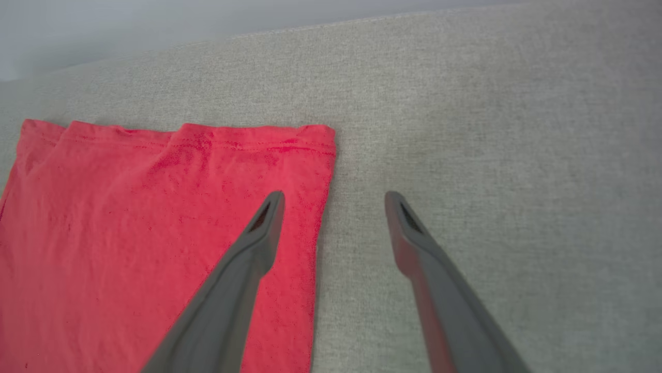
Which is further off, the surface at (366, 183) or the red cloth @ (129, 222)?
red cloth @ (129, 222)

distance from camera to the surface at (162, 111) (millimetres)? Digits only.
207

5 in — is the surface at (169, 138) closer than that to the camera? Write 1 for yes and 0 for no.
0

